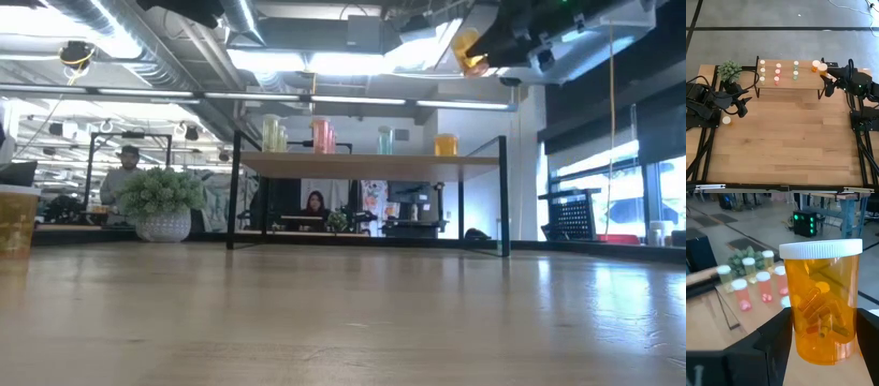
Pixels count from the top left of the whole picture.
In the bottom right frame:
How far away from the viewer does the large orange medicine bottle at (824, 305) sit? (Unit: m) 0.090
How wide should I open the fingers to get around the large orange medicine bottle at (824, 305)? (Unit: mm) 38
